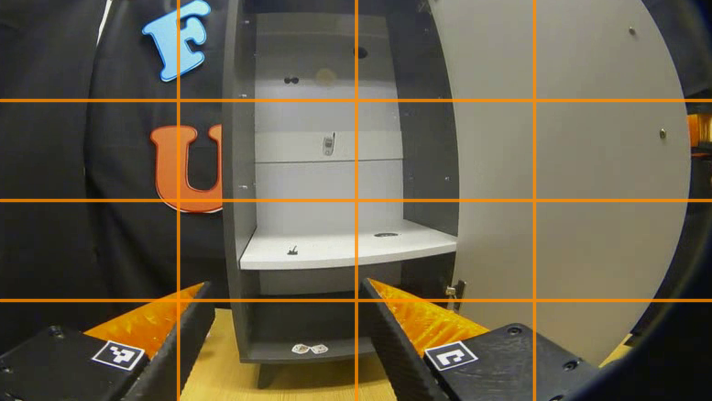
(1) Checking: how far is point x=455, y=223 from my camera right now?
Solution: roughly 518 mm
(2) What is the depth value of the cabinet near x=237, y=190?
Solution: roughly 404 mm
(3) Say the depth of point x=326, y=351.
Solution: roughly 463 mm
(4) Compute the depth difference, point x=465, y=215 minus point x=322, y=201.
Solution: roughly -257 mm
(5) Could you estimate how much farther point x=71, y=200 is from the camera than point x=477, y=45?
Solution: roughly 267 mm
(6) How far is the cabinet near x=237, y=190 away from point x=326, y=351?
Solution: roughly 357 mm
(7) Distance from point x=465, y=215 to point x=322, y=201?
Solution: roughly 374 mm
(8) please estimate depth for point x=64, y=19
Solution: roughly 420 mm
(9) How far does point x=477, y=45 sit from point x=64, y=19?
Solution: roughly 1246 mm
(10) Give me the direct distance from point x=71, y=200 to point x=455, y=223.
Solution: roughly 1097 mm
